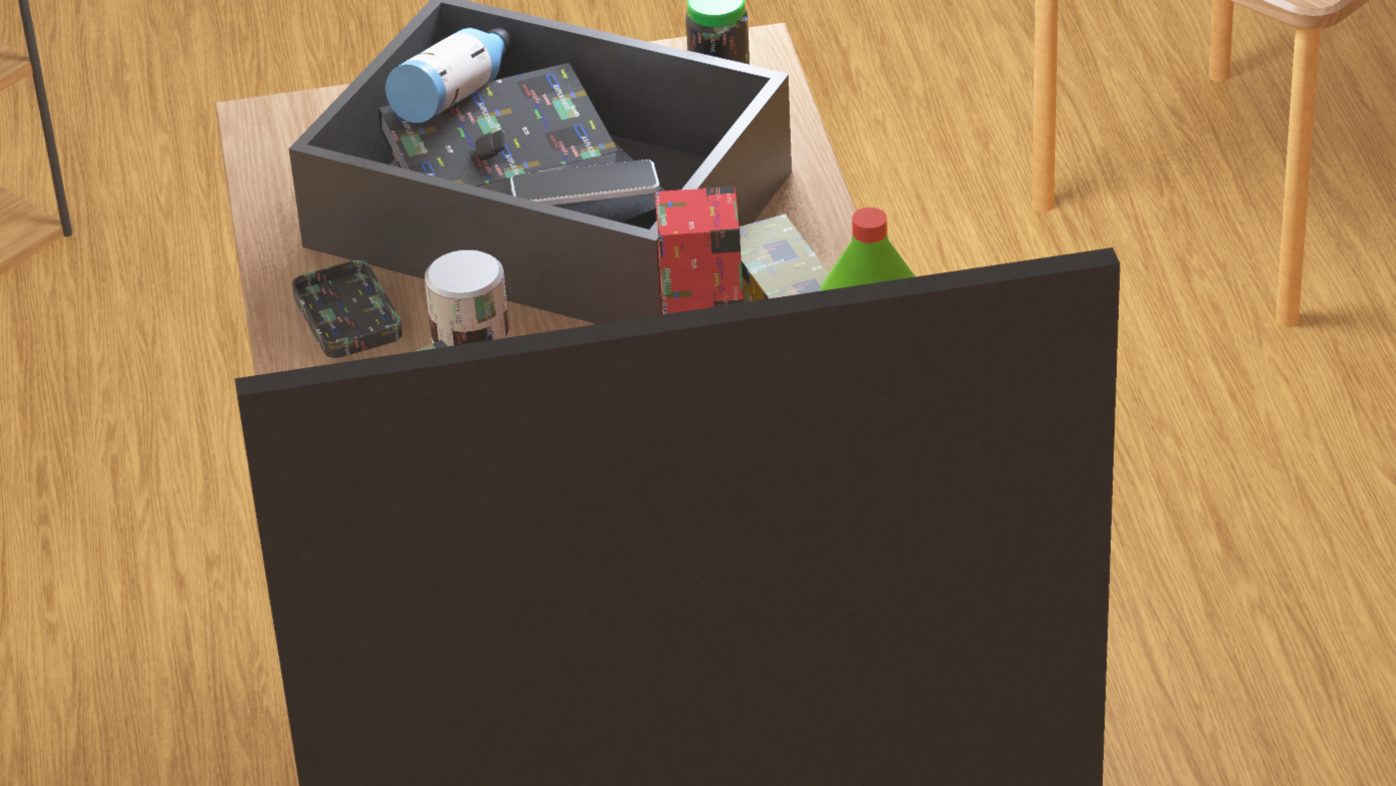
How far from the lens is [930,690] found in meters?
2.844

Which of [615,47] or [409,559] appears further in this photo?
[615,47]

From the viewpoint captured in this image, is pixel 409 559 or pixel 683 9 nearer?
pixel 409 559

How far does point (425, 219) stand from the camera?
11.622 ft

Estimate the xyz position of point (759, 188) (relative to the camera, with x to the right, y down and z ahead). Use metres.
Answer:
(0.061, -0.204, 3.632)

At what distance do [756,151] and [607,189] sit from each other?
162 millimetres

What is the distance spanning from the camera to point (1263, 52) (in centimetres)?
494.0

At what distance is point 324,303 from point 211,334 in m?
1.023

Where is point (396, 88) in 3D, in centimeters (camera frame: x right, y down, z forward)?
(-29.7, -30.0, 360.0)

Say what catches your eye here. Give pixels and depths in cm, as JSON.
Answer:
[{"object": "tray", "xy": [346, 308], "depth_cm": 355.6}, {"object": "plug", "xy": [490, 145], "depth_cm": 359.1}]

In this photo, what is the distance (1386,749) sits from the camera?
3.898m

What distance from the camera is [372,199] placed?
355.8 centimetres

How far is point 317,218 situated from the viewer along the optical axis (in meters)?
3.609

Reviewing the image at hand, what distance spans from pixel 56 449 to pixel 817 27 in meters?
1.272

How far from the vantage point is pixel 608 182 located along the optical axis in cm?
355.5

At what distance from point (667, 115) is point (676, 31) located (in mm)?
1348

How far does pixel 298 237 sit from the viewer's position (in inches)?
143.92

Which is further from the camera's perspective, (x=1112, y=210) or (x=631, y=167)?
(x=1112, y=210)
